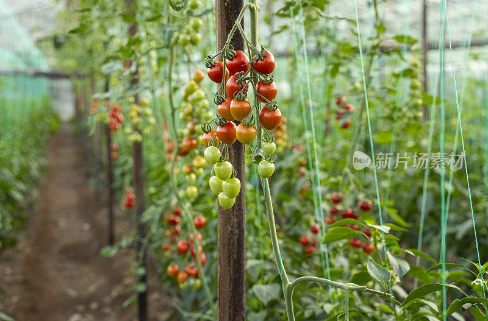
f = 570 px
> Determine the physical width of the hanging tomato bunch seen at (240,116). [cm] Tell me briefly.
Around 12.4 centimeters across.
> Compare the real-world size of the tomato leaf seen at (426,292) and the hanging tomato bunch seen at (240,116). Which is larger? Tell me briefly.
The bigger one is the hanging tomato bunch.
